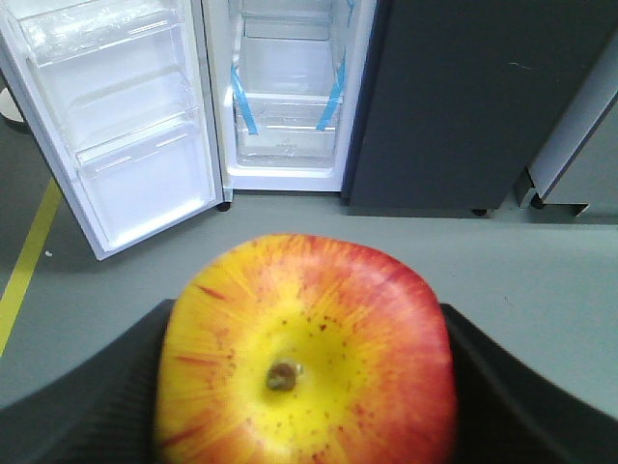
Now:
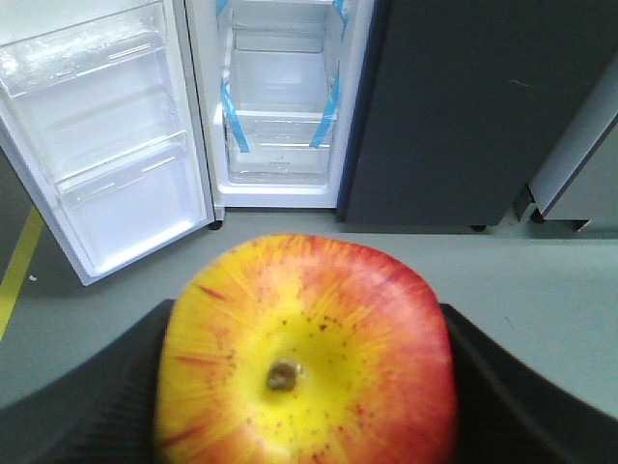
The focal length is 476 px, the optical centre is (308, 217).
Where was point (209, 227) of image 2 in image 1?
[217, 208]
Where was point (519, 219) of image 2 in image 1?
[519, 204]
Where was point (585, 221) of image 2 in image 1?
[584, 206]
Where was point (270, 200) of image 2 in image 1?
[277, 183]
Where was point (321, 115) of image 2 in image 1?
[327, 98]
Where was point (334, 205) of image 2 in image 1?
[339, 189]
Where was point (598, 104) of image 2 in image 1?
[595, 89]
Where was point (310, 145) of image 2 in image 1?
[316, 128]
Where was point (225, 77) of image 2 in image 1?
[235, 61]
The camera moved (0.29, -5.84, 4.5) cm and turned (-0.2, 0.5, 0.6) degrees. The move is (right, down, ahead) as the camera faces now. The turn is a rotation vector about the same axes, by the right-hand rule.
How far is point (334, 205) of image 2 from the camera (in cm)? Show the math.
Match in image 1: (339, 189)
Lens distortion: small
Corrected for the turn = (339, 189) rotated by (0.2, -0.5, -0.6) degrees = (335, 187)
Shift in y = 187 - 205 = -18 px
Pixels from centre = 187 - 217 = -30 px
Depth = (focal length * move down - pixels from centre * move ahead) / shift = (476 * (-5.84) - (-30) * 4.5) / (-18) = (-2779.84 - (-135)) / (-18) = -2644.84 / (-18) = 146.9 cm
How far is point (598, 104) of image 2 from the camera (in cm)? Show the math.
Match in image 1: (595, 89)
Lens distortion: small
Corrected for the turn = (595, 89) rotated by (0.2, -0.5, -0.6) degrees = (588, 85)
Shift in y = 85 - 104 = -19 px
Pixels from centre = 85 - 217 = -132 px
Depth = (focal length * move down - pixels from centre * move ahead) / shift = (476 * (-5.84) - (-132) * 4.5) / (-19) = (-2779.84 - (-594)) / (-19) = -2185.84 / (-19) = 115.0 cm
